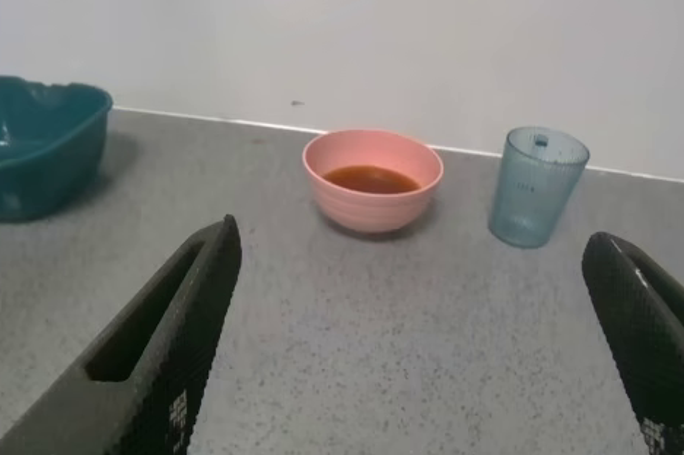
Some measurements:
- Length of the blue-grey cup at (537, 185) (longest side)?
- Roughly 0.130 m.
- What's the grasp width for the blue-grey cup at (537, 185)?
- Roughly 0.074 m.
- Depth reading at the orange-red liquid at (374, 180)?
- Roughly 0.559 m.
